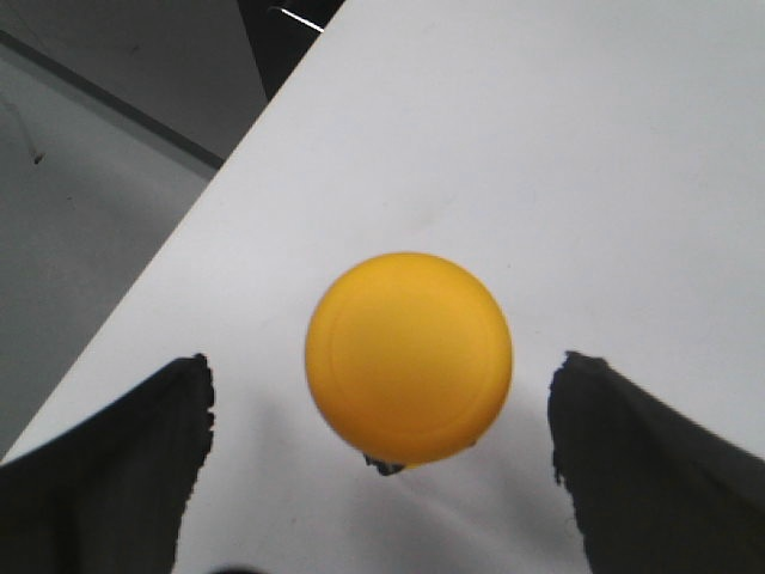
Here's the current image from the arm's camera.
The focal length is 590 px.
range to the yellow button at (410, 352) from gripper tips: 0.019 metres
